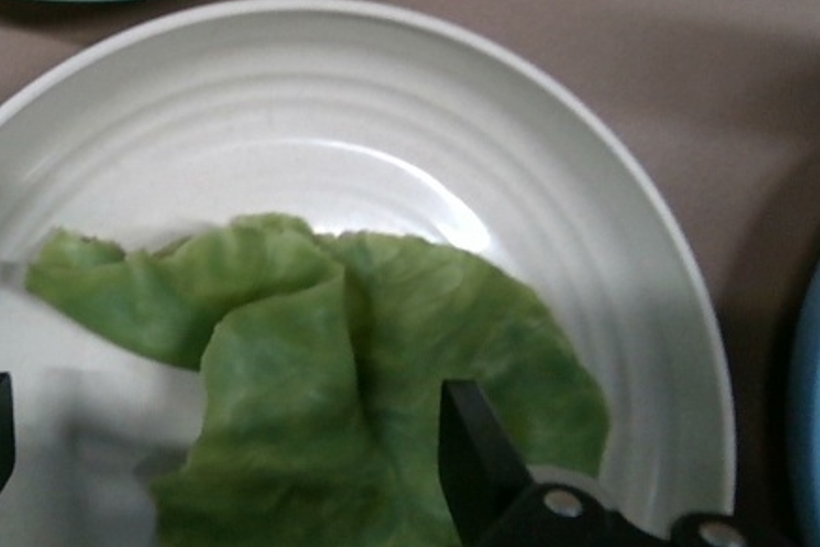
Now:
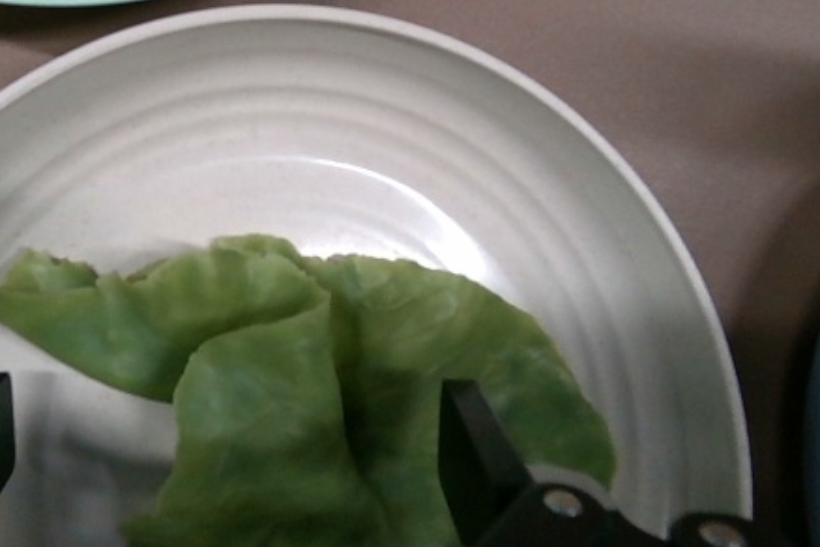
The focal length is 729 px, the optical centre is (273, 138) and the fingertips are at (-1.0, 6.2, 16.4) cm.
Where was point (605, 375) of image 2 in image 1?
[600, 346]
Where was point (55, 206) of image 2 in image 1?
[84, 188]
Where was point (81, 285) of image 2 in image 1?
[110, 261]
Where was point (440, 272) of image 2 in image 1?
[446, 247]
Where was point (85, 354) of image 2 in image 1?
[116, 326]
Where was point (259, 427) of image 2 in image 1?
[280, 391]
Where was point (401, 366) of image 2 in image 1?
[410, 333]
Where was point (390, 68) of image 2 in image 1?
[398, 55]
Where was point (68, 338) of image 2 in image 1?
[100, 310]
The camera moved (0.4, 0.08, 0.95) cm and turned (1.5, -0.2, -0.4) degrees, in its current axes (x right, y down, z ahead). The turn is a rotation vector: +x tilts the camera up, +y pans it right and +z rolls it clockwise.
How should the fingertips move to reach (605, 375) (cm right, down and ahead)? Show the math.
Match in image 1: (600, 346)
Lens distortion: small
Without the rotation = (600, 346) rotated by (-1.5, 0.2, 0.4) degrees = (604, 369)
Shift in y = 369 - 375 = -6 px, too small to triangulate
Depth: about 16.7 cm
Right of the camera = (x - centre x) * depth / focal length = (605 - 273) * 16.7 / 729 = 7.6 cm
Down from the camera = (y - centre y) * depth / focal length = (375 - 138) * 16.7 / 729 = 5.4 cm
Offset = (right, down, depth) - fingertips = (7.6, 5.4, 16.7) - (-1.0, 6.2, 16.4) = (8.6, -0.8, 0.3) cm
Between the fingers? no
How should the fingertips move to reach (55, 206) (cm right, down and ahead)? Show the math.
Match in image 1: (84, 188)
Lens distortion: small
Without the rotation = (84, 188) rotated by (-1.5, 0.2, 0.4) degrees = (86, 206)
Shift in x = 86 - 55 = 31 px
Pixels from centre = 86 - 273 = -187 px
Depth = (focal length * move right - pixels from centre * move ahead) / shift = (729 * 0.4 - (-187) * 0.95) / 31 = (291.6 - (-177.65)) / 31 = 469.25 / 31 = 15.1 cm
Right of the camera = (x - centre x) * depth / focal length = (55 - 273) * 15.1 / 729 = -4.5 cm
Down from the camera = (y - centre y) * depth / focal length = (206 - 138) * 15.1 / 729 = 1.4 cm
Offset = (right, down, depth) - fingertips = (-4.5, 1.4, 15.1) - (-1.0, 6.2, 16.4) = (-3.5, -4.8, -1.3) cm
Between the fingers? no
